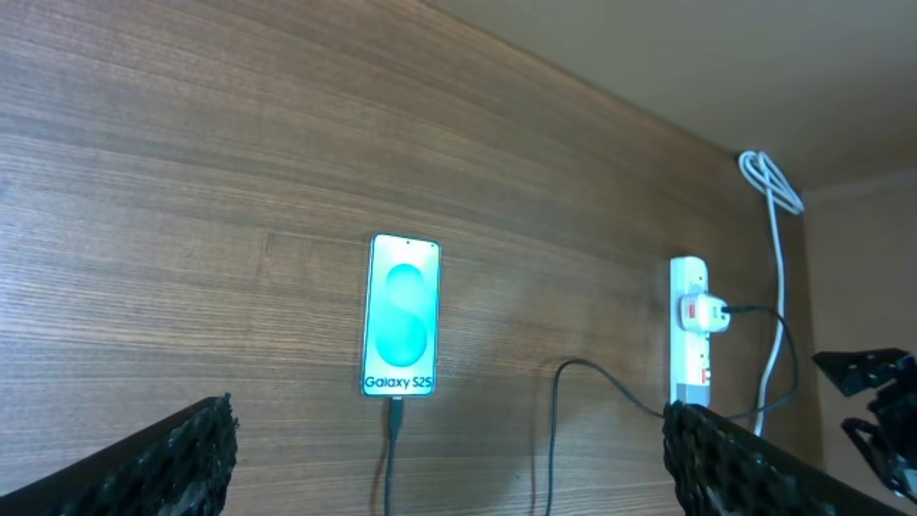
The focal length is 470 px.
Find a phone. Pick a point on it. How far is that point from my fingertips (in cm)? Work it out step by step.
Where the fingertips would meet: pixel (454, 423), depth: about 9.5 cm
Phone: pixel (403, 284), depth: about 43.4 cm
Ahead = object depth - fingertip depth = 43.4 - 9.5 = 33.9 cm
Right of the fingertips: about -5.1 cm
Down from the fingertips: about -1.0 cm
Total distance = sqrt(ahead^2 + right^2 + down^2) = sqrt(33.9^2 + (-5.1)^2 + (-1.0)^2) = 34.3 cm
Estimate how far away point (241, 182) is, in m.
0.38
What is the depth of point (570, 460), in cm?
51.5
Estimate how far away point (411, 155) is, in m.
0.47
